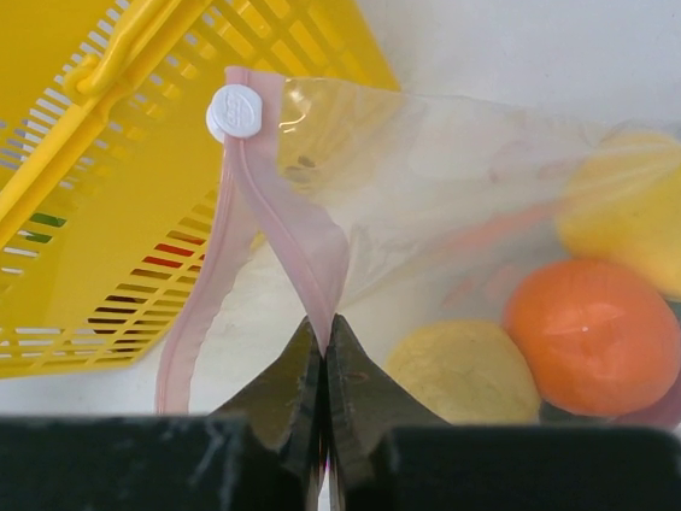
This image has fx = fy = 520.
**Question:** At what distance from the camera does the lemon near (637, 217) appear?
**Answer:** The lemon near (637, 217) lies at roughly 274mm from the camera.

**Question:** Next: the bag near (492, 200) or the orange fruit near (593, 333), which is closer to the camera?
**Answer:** Of the bag near (492, 200) and the orange fruit near (593, 333), nearest the camera position is the orange fruit.

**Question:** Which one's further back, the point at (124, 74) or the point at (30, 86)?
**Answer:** In terms of distance to the camera, between the point at (124, 74) and the point at (30, 86) the larger belongs to the point at (30, 86).

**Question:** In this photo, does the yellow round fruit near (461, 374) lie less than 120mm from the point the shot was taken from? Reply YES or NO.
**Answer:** NO

